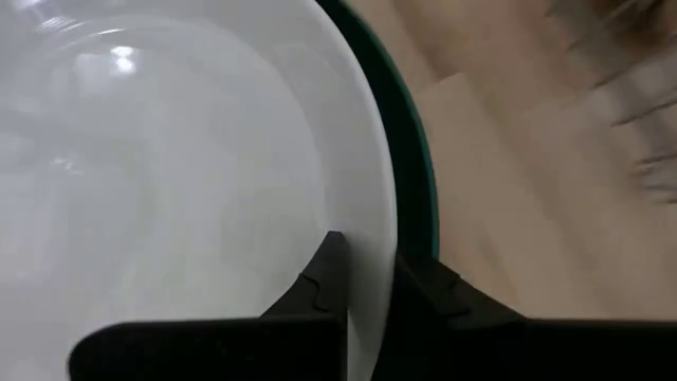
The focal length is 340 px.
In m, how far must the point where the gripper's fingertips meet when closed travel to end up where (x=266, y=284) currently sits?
0.041

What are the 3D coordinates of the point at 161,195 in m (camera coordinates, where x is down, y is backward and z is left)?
(0.001, -0.134, 0.071)

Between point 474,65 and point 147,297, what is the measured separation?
22.3 centimetres

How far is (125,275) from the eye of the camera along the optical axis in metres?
0.128

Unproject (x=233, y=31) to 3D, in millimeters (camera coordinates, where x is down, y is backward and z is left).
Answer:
(-60, -127, 41)

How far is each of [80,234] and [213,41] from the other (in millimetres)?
90

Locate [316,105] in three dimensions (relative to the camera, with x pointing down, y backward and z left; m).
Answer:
(-0.030, -0.117, 0.009)

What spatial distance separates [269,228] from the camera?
0.124 metres

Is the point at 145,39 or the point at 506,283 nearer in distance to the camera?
the point at 145,39

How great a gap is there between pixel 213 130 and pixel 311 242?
0.059 m

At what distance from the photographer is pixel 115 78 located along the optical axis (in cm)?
13.6

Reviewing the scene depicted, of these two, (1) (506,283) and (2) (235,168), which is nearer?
(2) (235,168)

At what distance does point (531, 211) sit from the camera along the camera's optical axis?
20.9cm

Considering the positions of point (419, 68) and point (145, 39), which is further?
point (419, 68)

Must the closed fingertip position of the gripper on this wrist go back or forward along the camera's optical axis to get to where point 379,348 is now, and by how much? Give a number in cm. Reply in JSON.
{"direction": "back", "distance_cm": 2.1}

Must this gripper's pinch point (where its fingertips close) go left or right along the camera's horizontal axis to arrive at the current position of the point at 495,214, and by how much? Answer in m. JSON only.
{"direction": "right", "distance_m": 0.081}

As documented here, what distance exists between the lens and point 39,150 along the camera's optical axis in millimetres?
134

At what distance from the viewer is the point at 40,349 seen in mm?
118

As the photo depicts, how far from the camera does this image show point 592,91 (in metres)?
0.236

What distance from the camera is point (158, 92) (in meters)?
0.135

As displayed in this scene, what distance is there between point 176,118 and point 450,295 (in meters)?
0.121

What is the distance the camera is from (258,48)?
0.410 ft

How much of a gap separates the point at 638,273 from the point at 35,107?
1.083 ft

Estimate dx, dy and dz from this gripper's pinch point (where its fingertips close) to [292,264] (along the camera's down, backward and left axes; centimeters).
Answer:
(0.6, -1.0, 2.8)

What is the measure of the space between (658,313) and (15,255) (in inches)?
13.11
